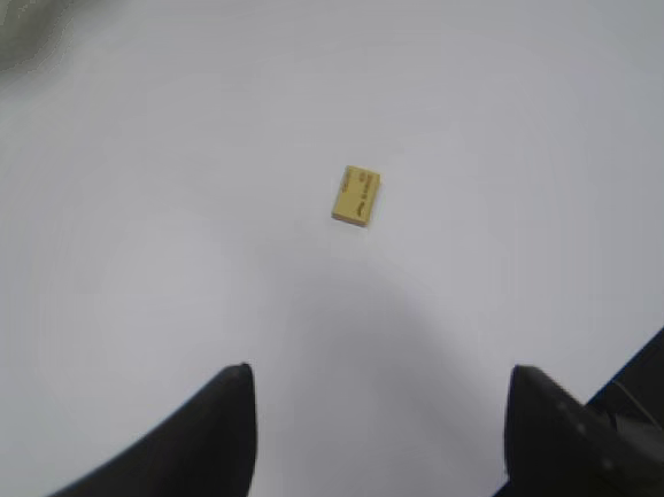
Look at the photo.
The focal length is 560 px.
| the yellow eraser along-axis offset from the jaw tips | 8.6 inches |
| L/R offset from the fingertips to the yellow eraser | Left: 0.3 inches |
